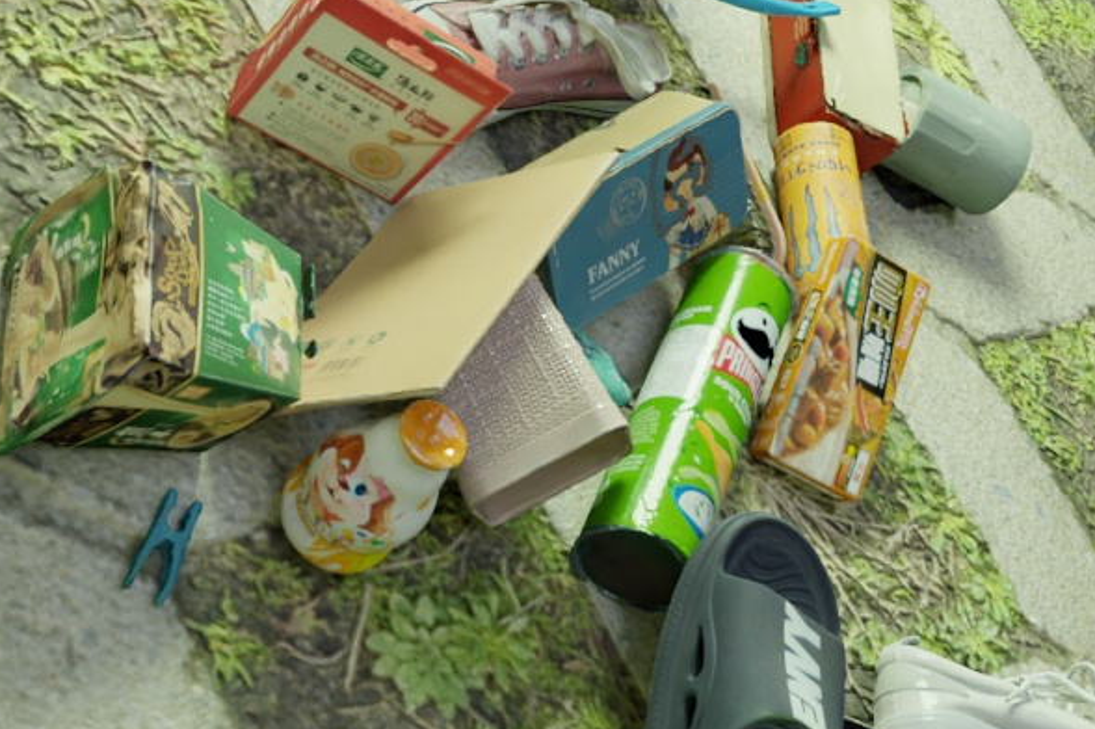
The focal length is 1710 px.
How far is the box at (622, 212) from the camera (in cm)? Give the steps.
Edges: (538, 267), (743, 151)
Physical span ≈ 14.0 cm
Apparent span = √((743 − 538)² + (267 − 151)²) = 236 px
Depth = focal length × physical span / apparent span = 1710 × 14.0 / 236 = 101.4 cm
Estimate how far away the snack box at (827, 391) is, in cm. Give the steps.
Edges: (889, 260), (802, 483)
Physical span ≈ 15.2 cm
Apparent span = √((889 − 802)² + (483 − 260)²) = 239 px
Depth = focal length × physical span / apparent span = 1710 × 15.2 / 239 = 108.8 cm
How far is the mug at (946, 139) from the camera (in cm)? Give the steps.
Edges: (899, 84), (1030, 153)
Physical span ≈ 11.4 cm
Apparent span = √((1030 − 899)² + (153 − 84)²) = 148 px
Depth = focal length × physical span / apparent span = 1710 × 11.4 / 148 = 131.7 cm
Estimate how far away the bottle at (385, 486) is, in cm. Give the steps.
Edges: (298, 553), (452, 410)
Physical span ≈ 10.0 cm
Apparent span = √((452 − 298)² + (553 − 410)²) = 210 px
Depth = focal length × physical span / apparent span = 1710 × 10.0 / 210 = 81.4 cm
